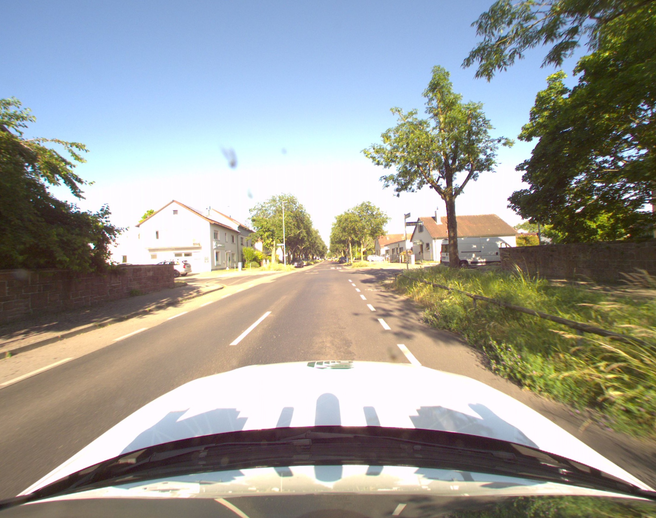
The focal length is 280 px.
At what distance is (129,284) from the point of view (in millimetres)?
12049

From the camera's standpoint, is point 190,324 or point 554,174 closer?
point 190,324

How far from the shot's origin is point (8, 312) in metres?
7.50

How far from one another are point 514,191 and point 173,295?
1616 cm

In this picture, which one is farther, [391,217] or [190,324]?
[391,217]

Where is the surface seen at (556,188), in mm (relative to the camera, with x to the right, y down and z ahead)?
(8176, -2516, 10148)

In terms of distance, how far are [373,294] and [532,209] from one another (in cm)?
692

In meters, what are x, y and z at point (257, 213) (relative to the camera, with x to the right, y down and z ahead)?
(-11.36, -7.29, 45.38)

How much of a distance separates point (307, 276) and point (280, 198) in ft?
93.0

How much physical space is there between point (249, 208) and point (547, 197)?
3857cm

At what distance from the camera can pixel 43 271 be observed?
8.35 m

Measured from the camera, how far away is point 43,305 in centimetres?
843

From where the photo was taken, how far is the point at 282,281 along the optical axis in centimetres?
1699

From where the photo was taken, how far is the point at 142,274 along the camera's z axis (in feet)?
42.4

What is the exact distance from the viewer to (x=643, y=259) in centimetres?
876

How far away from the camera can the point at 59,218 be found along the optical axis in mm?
8721

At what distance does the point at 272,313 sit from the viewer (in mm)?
7553

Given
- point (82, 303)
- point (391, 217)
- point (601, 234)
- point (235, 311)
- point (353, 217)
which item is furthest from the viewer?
point (391, 217)

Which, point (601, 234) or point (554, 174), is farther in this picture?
point (601, 234)

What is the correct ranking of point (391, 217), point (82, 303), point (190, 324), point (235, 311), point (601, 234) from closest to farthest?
point (190, 324)
point (235, 311)
point (82, 303)
point (601, 234)
point (391, 217)

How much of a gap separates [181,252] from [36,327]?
98.7 feet

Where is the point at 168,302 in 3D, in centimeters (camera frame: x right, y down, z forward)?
(-602, 161, 1066)

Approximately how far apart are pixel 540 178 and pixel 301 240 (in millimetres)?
44951
